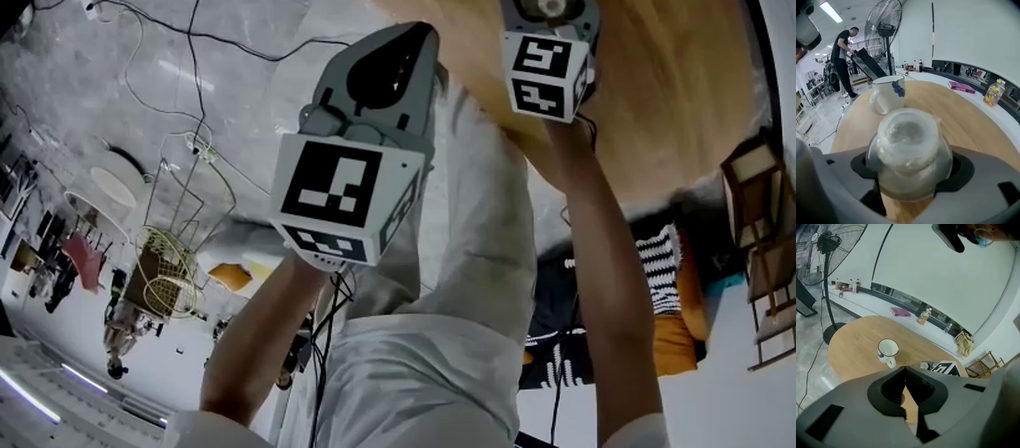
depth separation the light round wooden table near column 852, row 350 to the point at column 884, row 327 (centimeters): 20
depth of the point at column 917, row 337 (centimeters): 50
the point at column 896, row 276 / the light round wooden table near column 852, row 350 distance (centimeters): 90
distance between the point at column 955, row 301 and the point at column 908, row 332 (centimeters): 72
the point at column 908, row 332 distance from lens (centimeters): 50
